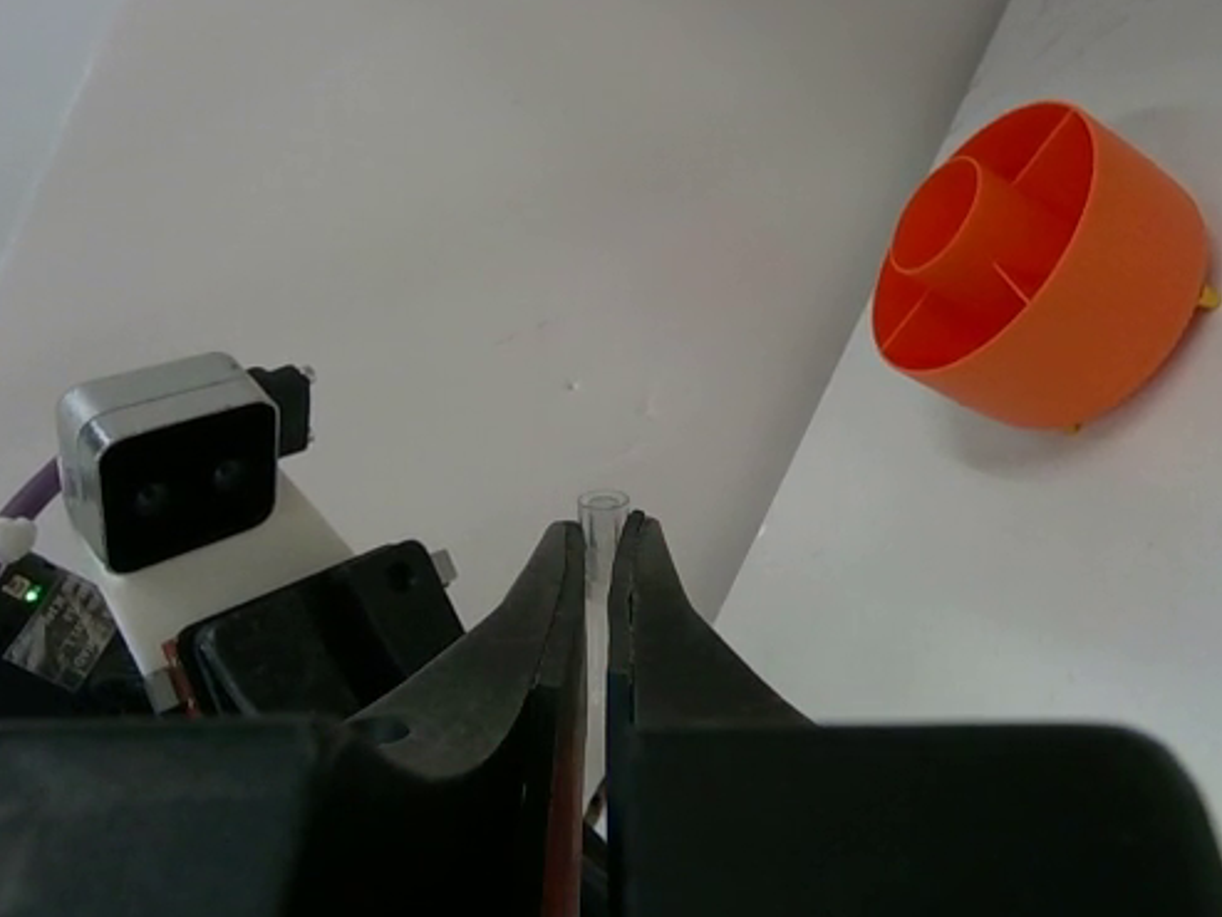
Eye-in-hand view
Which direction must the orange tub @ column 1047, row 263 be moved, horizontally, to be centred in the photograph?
left

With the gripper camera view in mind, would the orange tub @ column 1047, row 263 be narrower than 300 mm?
Yes

